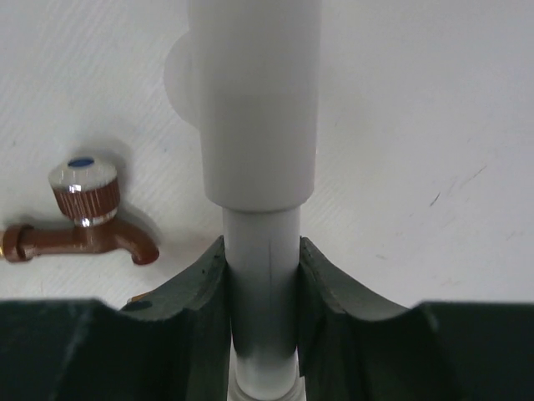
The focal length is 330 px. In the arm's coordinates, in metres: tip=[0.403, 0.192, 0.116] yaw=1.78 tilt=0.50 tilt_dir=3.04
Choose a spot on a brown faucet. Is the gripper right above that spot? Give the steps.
Brown faucet: at (84, 183)
Spot straight below the gripper: (264, 243)
Gap right in the image: about -0.099 m
Gap up in the image: about 0.011 m
Image right, in the arm's axes = (cos(yaw), sin(yaw)) = (cos(1.78), sin(1.78)) = (-0.208, 0.978)
Image up, in the arm's axes = (-sin(yaw), cos(yaw)) = (-0.978, -0.208)
Move = gap right * image right + gap up * image up = -0.099 * (-0.208, 0.978) + 0.011 * (-0.978, -0.208) = (0.010, -0.099) m
Goal = tip + move = (0.403, 0.192) + (0.010, -0.099) = (0.413, 0.093) m
Distance to move = sqrt(0.010^2 + (-0.099)^2) = 0.100 m
Lined up (within 0.02 m)? 0.100 >= 0.02, so no
